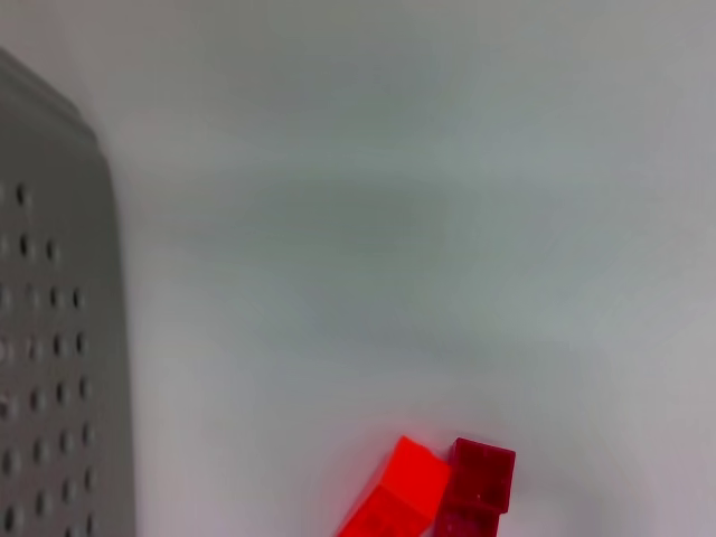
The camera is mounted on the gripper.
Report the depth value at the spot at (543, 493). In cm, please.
18.8 centimetres from the camera.

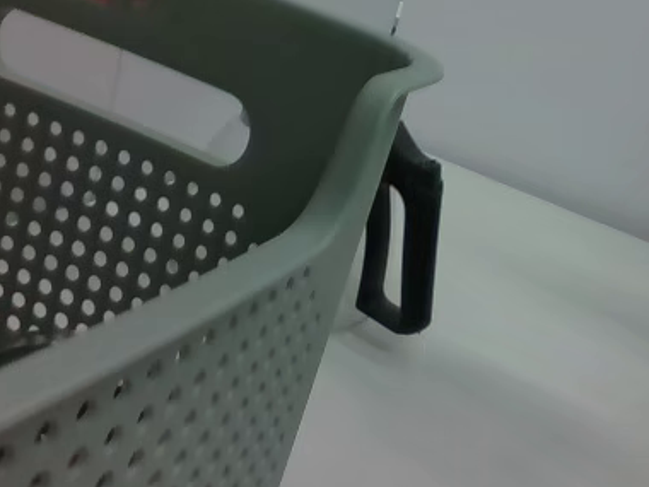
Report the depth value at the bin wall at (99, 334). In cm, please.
18.3 centimetres from the camera.

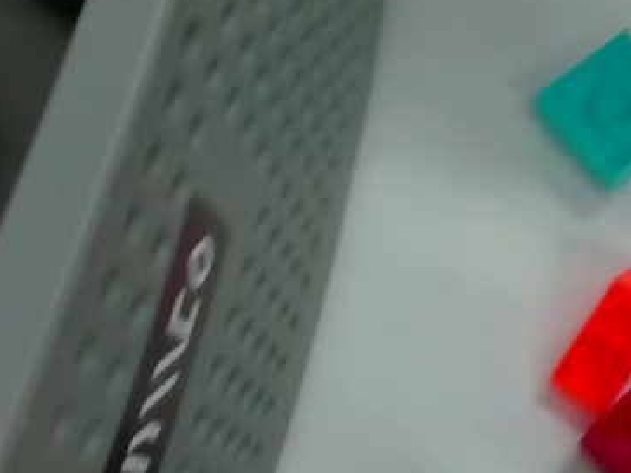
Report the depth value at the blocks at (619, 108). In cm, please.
28.2 centimetres from the camera.

